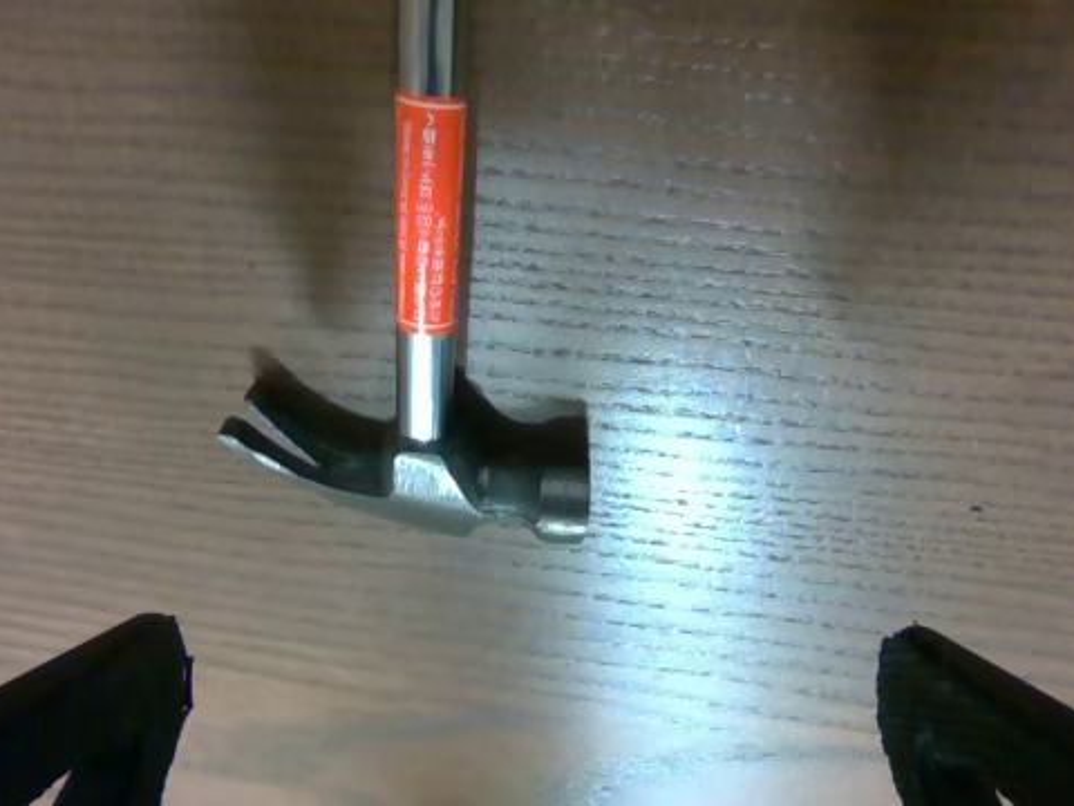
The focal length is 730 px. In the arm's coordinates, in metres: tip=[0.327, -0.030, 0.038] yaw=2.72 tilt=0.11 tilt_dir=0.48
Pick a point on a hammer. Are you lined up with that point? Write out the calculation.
Hammer: pixel (448, 469)
Where the gripper would land: (545, 484)
Gap right in the picture ≈ -0.017 m
Gap up in the picture ≈ 0.003 m
Picture right, in the arm's axes = (cos(yaw), sin(yaw)) = (cos(2.72), sin(2.72)) = (-0.912, 0.409)
Picture up, in the arm's axes = (-sin(yaw), cos(yaw)) = (-0.409, -0.912)
Move = gap right · picture right + gap up · picture up = -0.017 · (-0.912, 0.409) + 0.003 · (-0.409, -0.912) = (0.014, -0.010) m
Target = tip + move = (0.327, -0.030) + (0.014, -0.010) = (0.341, -0.040) m
Length of the move = √(0.014² + (-0.010)²) = 0.017 m
Lined up (within 0.02 m)? 0.017 < 0.02, so yes
